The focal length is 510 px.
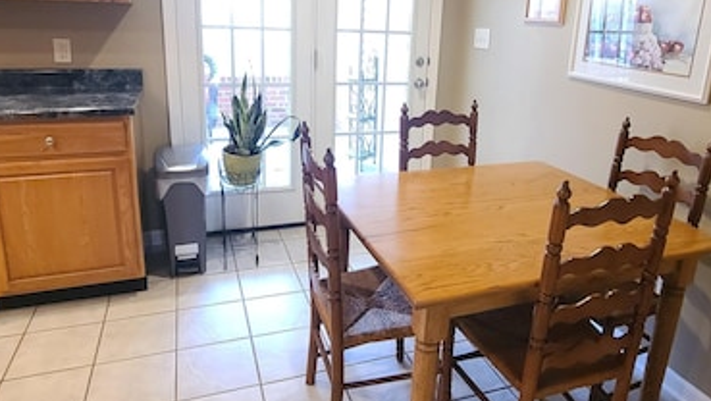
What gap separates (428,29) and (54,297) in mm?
2458

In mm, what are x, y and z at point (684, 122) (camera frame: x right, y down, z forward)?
(1204, -288, 1804)

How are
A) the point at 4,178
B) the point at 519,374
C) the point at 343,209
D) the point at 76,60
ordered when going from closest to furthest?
the point at 519,374 → the point at 343,209 → the point at 4,178 → the point at 76,60

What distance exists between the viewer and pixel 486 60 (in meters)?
2.94

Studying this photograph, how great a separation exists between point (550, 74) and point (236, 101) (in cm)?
158

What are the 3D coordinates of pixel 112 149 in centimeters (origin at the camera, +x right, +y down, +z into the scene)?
(-104, -23, 224)

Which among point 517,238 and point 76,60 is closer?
point 517,238

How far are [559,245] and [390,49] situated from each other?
7.31 feet

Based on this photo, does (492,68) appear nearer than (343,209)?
No

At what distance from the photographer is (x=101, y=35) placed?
258 cm

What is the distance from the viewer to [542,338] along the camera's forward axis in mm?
1281

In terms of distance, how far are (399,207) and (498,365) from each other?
0.55 meters

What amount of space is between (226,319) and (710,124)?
208 cm

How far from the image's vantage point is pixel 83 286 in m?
2.46

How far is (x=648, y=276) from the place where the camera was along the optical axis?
1.31 metres

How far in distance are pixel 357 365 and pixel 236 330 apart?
57 cm

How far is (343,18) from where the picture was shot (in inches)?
116

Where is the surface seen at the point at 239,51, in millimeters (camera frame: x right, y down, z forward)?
(-644, -846, 2833)

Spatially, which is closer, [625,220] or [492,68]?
[625,220]

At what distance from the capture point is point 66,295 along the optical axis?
8.09 ft

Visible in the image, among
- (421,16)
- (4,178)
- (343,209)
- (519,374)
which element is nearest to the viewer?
(519,374)

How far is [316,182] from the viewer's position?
1.50 metres

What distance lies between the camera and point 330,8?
288 centimetres
